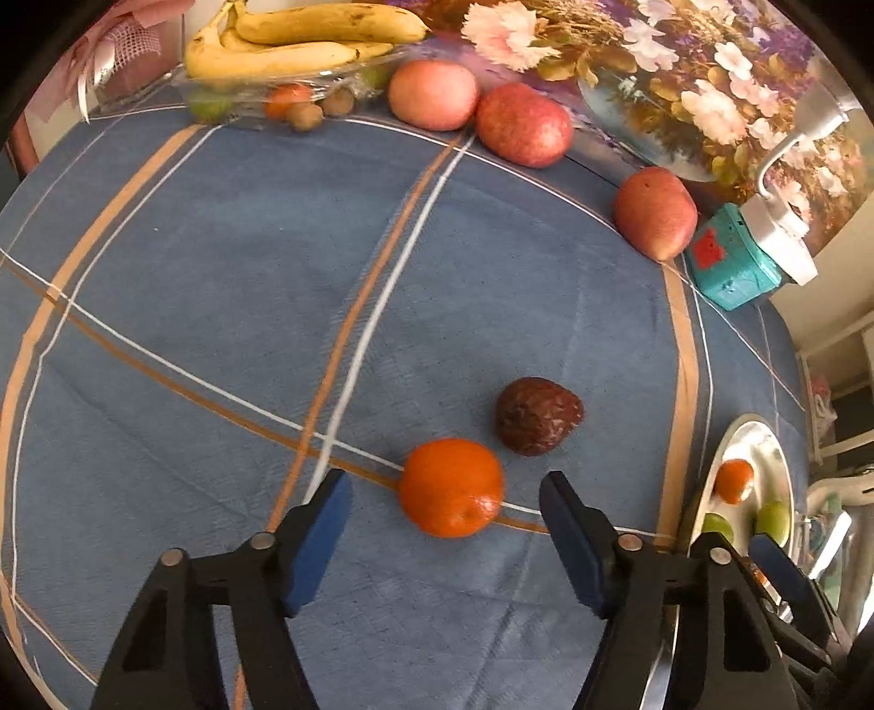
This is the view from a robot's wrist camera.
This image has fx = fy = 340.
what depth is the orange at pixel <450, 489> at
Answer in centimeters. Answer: 10.9 cm
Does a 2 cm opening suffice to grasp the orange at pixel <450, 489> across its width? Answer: no
